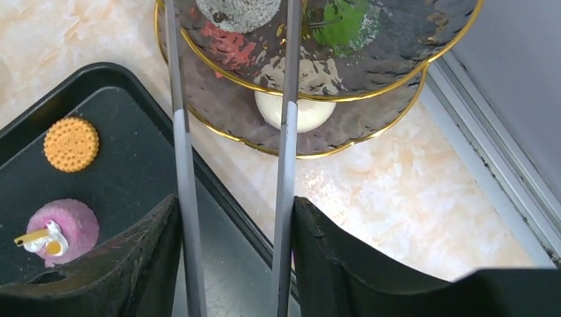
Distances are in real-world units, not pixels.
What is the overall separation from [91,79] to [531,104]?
0.392m

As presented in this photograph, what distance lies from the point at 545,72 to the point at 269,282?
28.5 centimetres

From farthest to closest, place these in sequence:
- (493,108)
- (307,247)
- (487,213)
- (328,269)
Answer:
(493,108), (487,213), (307,247), (328,269)

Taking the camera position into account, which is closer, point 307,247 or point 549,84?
point 307,247

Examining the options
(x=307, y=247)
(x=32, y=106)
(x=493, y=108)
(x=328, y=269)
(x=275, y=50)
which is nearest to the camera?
(x=328, y=269)

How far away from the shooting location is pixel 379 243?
1.133 feet

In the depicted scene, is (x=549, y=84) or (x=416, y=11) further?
(x=549, y=84)

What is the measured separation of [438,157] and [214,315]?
24.3 centimetres

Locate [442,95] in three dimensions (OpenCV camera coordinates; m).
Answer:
(0.150, -0.059, 0.367)

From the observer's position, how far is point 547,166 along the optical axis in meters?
0.381

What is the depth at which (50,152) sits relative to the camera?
1.053ft

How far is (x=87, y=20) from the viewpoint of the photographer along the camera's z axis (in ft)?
1.135

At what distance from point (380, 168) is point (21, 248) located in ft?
1.077

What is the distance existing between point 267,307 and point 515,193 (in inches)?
9.76

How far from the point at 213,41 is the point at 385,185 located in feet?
0.695

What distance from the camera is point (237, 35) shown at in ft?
0.698

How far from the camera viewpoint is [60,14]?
1.130ft

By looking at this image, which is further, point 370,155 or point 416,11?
point 370,155

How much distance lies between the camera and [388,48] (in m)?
0.234

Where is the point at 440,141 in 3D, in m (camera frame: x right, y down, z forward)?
(0.144, -0.016, 0.358)

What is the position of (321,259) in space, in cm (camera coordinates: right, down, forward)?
(1.0, 2.5, 9.6)

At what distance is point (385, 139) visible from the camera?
0.354m

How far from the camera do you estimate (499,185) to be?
1.195 ft
